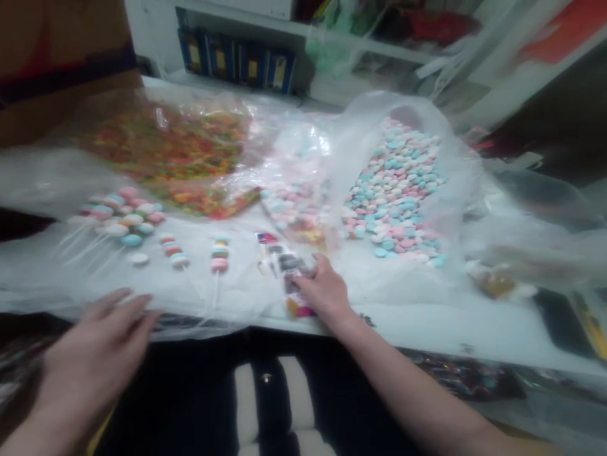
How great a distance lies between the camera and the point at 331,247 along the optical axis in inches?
16.80

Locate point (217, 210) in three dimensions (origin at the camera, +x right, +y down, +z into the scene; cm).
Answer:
(-18.6, -5.1, 41.9)

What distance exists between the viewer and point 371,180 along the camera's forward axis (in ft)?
1.893

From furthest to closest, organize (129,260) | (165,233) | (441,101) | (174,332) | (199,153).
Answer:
(441,101) > (199,153) > (165,233) > (129,260) > (174,332)

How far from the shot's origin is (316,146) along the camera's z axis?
432 mm

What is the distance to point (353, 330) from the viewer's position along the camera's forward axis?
11.17 inches

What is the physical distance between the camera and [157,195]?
1.321 feet

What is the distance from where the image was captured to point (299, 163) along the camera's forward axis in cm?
48.1

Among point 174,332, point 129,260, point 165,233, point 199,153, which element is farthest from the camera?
point 199,153

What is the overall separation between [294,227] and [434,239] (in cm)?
34.0

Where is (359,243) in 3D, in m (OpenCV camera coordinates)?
(0.129, 0.047, 0.488)

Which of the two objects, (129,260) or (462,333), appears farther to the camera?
(462,333)

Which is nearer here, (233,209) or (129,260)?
(129,260)

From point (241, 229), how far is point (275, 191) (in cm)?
14.6

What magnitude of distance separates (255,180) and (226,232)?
171 millimetres

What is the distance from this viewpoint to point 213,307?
1.011 ft

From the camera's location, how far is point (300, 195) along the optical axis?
480 mm

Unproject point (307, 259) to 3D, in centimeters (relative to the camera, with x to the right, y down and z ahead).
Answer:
(0.6, 8.4, 40.2)

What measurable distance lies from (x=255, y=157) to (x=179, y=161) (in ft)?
0.691

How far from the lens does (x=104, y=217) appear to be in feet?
1.061

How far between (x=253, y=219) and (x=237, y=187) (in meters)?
0.101

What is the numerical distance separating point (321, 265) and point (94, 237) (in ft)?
1.349
